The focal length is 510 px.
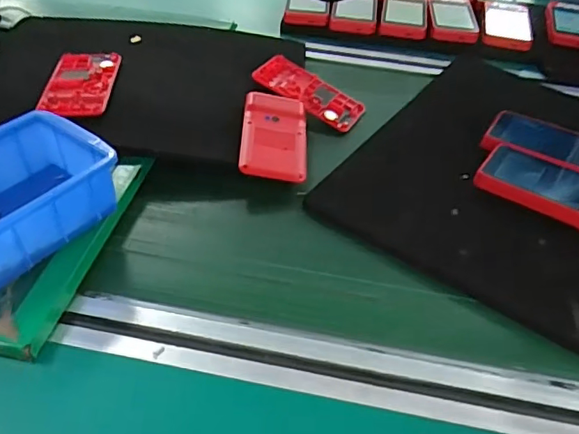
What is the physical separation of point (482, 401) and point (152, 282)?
25.2cm

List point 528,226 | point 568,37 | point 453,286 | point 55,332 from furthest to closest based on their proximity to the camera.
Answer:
point 568,37
point 528,226
point 453,286
point 55,332

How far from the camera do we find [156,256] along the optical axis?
1.368ft

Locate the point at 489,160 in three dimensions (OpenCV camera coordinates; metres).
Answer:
(0.189, -0.053, 0.480)

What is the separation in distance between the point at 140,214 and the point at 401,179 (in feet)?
0.778

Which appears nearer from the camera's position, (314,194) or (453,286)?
(453,286)

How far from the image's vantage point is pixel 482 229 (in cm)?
43.2

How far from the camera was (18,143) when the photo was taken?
407 millimetres

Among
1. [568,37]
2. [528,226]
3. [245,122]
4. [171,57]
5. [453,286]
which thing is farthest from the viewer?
[568,37]

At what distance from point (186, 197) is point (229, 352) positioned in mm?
161

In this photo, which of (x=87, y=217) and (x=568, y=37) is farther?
(x=568, y=37)

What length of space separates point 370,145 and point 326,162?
0.054 m

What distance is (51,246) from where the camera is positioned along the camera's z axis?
36.8 cm

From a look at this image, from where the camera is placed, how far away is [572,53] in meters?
0.706

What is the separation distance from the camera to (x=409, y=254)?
0.417 m

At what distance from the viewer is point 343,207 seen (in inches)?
17.90

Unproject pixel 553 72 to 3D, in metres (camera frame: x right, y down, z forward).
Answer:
(0.357, -0.196, 0.690)

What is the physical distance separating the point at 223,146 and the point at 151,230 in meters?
0.103

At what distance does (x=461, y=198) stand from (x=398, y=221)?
66 mm

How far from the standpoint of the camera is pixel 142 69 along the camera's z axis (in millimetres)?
554

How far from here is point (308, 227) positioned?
443 millimetres

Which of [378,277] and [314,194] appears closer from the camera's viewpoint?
[378,277]

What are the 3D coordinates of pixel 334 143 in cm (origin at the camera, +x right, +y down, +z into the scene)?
(4.7, -7.6, 52.6)
